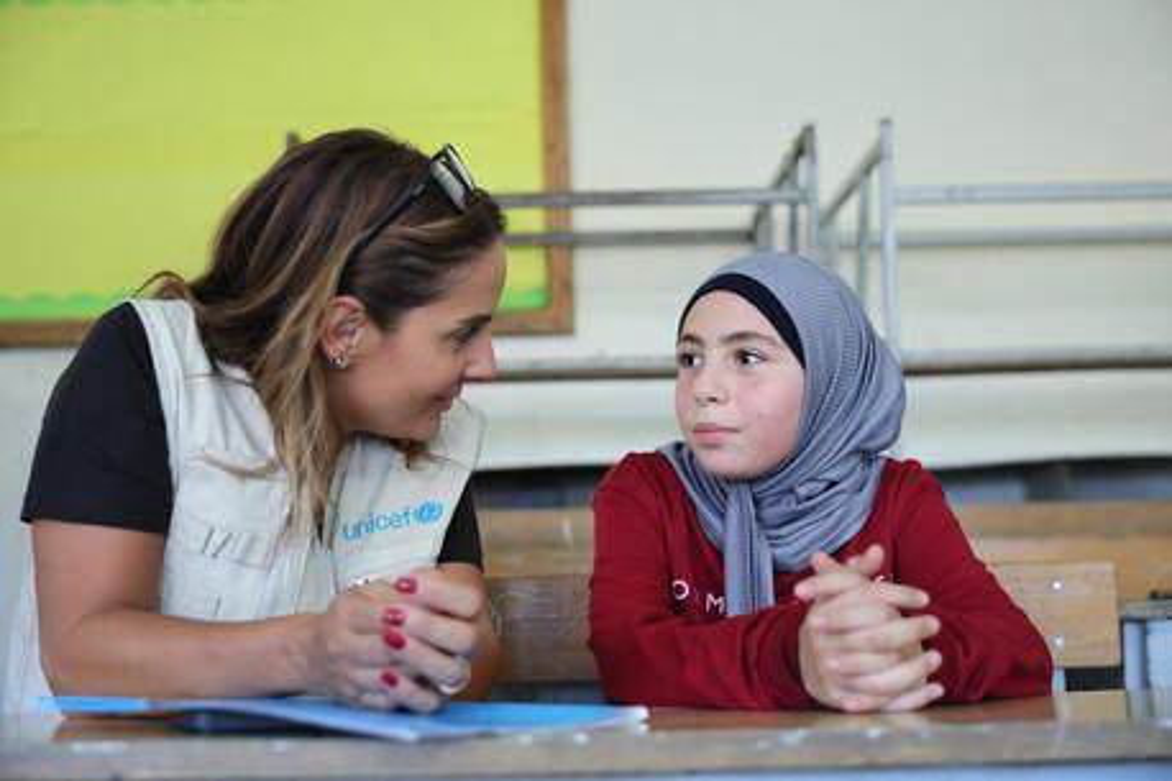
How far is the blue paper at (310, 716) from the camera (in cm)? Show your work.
Edge pixels: (45, 705), (646, 720)
Real size: about 30.4 cm
Apparent size = sqrt((646 - 45)^2 + (720 - 705)^2) = 601 px
Focal length: about 1390 px
Distance from the camera = focal length * real size / apparent size = 1390 * 30.4 / 601 = 70.3 cm
